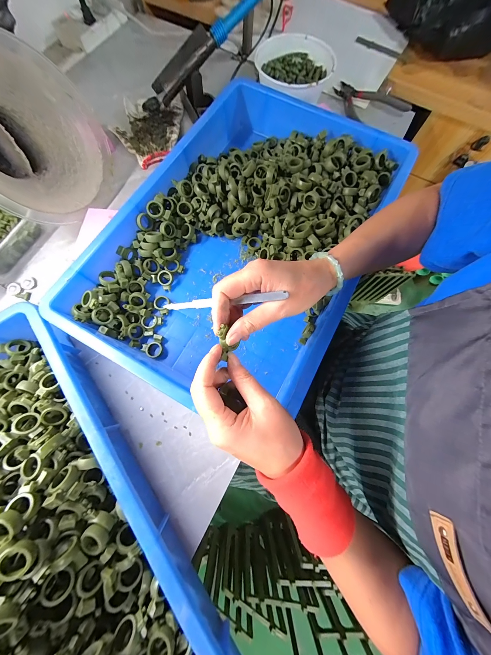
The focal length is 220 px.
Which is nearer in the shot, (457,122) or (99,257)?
(99,257)

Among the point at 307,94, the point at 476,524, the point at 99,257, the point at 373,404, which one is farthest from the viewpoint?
the point at 307,94

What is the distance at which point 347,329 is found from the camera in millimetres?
462

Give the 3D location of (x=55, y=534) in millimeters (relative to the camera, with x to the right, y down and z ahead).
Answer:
(-196, 213, 226)

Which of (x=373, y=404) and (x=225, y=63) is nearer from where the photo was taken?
(x=373, y=404)

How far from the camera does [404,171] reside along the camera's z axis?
371mm

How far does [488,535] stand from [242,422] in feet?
0.556

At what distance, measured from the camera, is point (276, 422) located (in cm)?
19.6

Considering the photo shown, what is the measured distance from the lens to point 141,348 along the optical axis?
13.92 inches

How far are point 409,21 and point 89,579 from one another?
1291 mm

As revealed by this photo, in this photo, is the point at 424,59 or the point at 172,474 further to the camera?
the point at 424,59

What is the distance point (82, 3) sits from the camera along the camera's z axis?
1.804ft

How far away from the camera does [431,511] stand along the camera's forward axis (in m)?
0.168

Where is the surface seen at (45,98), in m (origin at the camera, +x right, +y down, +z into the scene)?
(-0.319, -0.366, 0.350)

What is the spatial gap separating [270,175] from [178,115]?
334 millimetres

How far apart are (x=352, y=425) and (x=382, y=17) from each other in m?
1.086

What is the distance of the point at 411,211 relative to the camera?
0.863 feet

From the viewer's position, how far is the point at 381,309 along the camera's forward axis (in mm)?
1187

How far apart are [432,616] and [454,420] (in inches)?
6.63

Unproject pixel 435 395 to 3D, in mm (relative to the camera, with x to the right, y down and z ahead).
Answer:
(163, 59, 188)

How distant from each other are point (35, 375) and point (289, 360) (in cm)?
35.5

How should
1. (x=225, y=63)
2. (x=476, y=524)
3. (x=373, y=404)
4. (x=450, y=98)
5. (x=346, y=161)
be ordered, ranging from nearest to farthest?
(x=476, y=524) → (x=373, y=404) → (x=346, y=161) → (x=450, y=98) → (x=225, y=63)

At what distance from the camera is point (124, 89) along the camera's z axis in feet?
2.277
